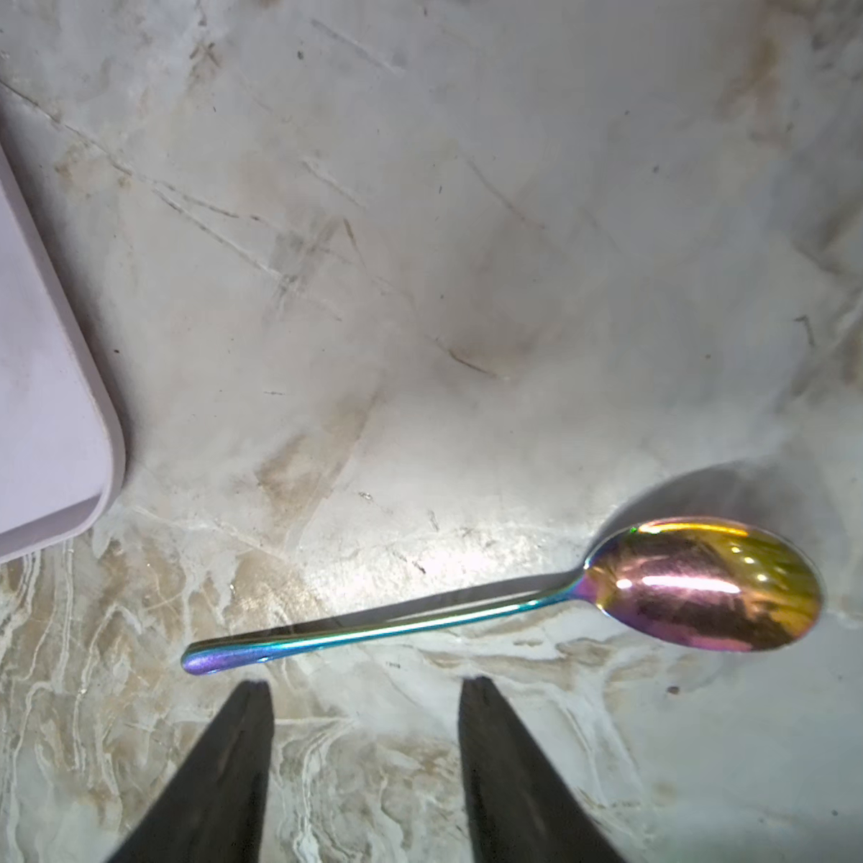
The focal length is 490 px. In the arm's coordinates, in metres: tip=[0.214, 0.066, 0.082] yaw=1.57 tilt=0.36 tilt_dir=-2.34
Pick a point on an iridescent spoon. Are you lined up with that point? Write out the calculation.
Iridescent spoon: at (705, 582)
Spot straight below the gripper: (428, 544)
Offset right in the picture: about 0.075 m
Offset up in the picture: about 0.008 m (as if seen from straight overhead; perspective puts the point's pixel below the landing spot)
Picture right, in the arm's axes = (cos(yaw), sin(yaw)) = (cos(1.57), sin(1.57)) = (0.001, 1.000)
Picture up, in the arm's axes = (-sin(yaw), cos(yaw)) = (-1.000, 0.001)
Move = offset right * picture right + offset up * picture up = 0.075 * (0.001, 1.000) + 0.008 * (-1.000, 0.001) = (-0.008, 0.075) m
Target = tip + move = (0.214, 0.066) + (-0.008, 0.075) = (0.206, 0.141) m
Distance to move = sqrt((-0.008)^2 + 0.075^2) = 0.075 m
Lined up (within 0.02 m)? 0.075 >= 0.02, so no
